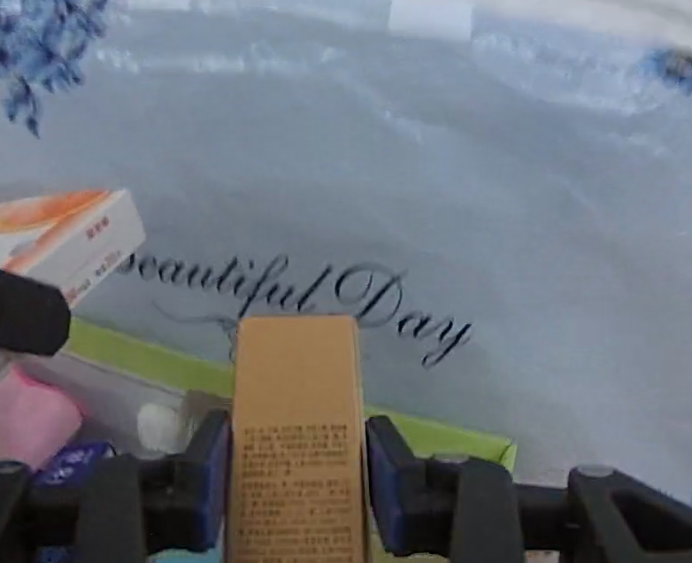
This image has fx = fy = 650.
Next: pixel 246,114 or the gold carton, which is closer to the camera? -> the gold carton
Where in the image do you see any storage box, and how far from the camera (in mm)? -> 461,434, 258 millimetres
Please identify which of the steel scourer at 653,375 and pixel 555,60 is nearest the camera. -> not found
